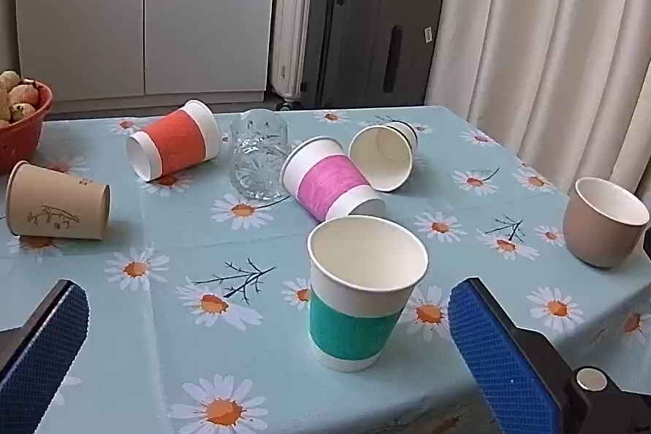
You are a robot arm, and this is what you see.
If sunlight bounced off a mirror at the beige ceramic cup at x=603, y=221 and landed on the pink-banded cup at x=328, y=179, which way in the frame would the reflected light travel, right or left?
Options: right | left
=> left
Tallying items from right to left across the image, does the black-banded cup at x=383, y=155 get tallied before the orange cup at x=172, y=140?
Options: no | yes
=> yes
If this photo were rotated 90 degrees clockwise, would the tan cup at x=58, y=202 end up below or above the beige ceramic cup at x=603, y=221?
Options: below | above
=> above
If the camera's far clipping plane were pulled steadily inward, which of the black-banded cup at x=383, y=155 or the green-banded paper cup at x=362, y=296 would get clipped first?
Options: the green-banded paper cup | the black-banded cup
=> the black-banded cup
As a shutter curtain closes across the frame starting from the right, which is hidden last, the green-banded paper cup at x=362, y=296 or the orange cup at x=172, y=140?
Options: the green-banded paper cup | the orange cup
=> the orange cup
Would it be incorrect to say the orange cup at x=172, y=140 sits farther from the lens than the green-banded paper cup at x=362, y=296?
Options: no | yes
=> no
